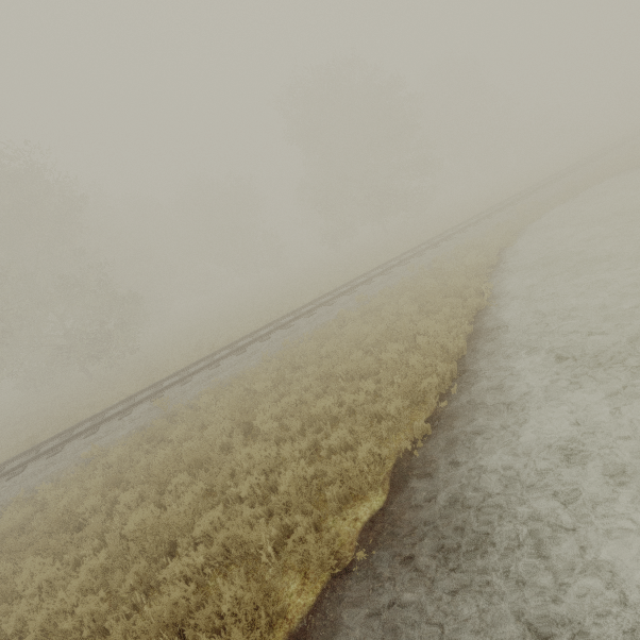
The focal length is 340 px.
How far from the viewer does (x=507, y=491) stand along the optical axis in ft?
16.3

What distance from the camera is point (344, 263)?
3100 centimetres

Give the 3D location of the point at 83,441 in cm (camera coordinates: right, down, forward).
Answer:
(-844, 433, 1211)

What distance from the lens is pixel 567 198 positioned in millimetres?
20164

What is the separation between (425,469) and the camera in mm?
5776

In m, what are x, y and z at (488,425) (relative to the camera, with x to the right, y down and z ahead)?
(3.04, 1.90, 6.22)

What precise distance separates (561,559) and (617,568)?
491mm

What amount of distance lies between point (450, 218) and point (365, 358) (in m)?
25.0

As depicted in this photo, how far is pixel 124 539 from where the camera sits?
23.2ft

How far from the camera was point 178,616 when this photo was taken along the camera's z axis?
4.51 meters

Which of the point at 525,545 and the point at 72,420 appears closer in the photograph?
the point at 525,545

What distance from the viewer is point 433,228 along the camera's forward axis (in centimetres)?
2861

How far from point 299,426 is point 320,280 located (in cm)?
1936

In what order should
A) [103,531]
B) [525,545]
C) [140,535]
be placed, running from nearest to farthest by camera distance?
1. [525,545]
2. [140,535]
3. [103,531]

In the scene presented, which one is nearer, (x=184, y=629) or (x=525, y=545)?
(x=525, y=545)

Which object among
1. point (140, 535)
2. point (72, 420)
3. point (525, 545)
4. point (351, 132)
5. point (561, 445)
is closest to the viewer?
point (525, 545)

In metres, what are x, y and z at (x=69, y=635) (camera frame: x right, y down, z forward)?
(-3.72, 4.68, 5.09)

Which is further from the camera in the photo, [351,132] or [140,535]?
[351,132]

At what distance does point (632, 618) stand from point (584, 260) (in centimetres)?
1128

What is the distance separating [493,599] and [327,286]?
19160 mm

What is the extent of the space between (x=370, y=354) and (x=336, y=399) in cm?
265

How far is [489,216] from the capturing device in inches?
837
